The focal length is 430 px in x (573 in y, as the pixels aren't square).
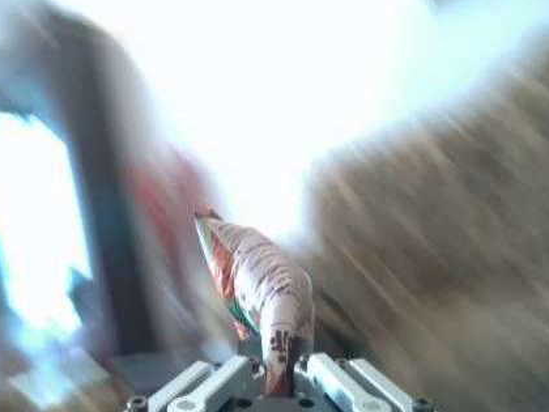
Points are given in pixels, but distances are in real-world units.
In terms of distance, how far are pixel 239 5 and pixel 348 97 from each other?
1.515 ft

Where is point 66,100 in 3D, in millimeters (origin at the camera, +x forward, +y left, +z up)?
(1609, 821, 314)

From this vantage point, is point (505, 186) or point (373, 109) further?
point (373, 109)

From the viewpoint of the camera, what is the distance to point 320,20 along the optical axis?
1.36m

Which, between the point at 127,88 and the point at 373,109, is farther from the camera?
the point at 127,88

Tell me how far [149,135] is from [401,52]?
1.01 metres

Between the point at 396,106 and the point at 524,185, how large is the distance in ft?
1.41

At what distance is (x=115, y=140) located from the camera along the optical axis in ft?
5.83

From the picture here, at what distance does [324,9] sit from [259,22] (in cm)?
23.3

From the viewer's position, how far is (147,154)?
1.74 metres

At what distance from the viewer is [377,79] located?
1.31m

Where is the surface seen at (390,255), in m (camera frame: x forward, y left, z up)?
(1.068, -0.284, -0.091)

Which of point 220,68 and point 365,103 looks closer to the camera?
point 365,103

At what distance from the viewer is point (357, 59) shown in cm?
133.0

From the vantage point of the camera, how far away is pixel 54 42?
1.60 m

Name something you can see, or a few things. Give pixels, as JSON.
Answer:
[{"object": "twisted wrapper", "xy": [258, 275]}]

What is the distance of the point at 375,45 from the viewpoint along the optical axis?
1.30 metres

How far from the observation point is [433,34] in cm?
122.8
